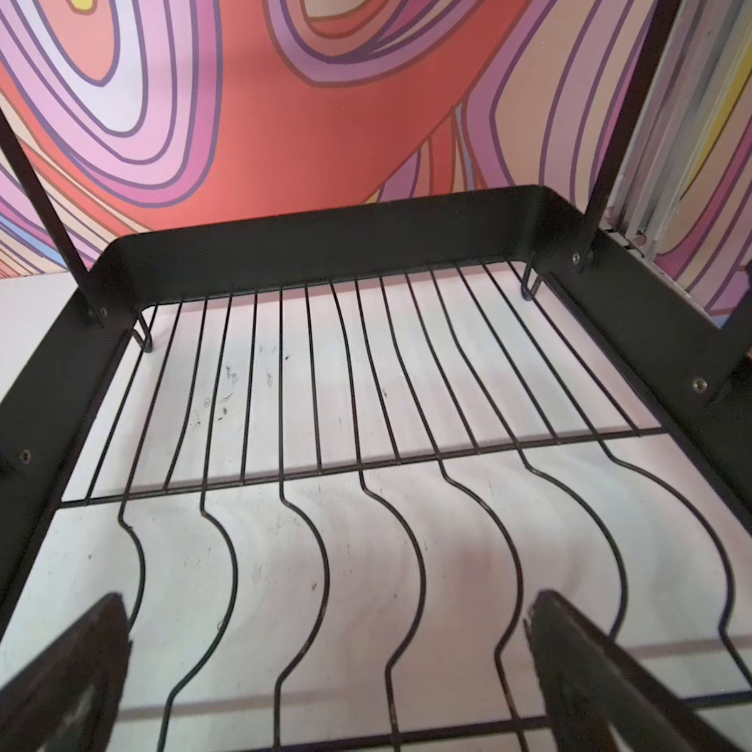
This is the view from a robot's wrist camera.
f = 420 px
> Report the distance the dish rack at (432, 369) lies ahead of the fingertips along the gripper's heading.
Roughly 149 millimeters.
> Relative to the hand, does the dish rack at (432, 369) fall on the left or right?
Pretty sure it's right.
